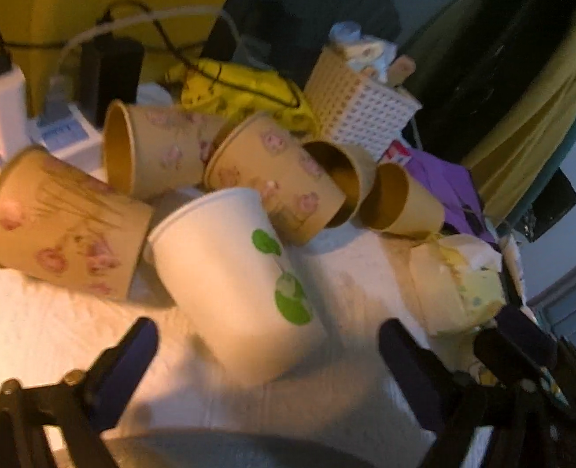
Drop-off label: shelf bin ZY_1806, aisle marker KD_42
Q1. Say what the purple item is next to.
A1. The purple item is next to a white woven basket.

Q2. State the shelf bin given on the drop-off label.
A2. The shelf bin is ZY_1806.

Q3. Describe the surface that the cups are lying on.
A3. The cups are lying on a pale, light-coloured tabletop.

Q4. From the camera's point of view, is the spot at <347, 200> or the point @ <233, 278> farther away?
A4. Farther: the spot at <347, 200>

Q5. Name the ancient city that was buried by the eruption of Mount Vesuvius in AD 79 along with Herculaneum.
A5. The city was Pompeii.

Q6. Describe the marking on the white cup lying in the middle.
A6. Green leaf shapes

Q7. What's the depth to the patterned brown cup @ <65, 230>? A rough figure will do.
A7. I'd estimate 83mm.

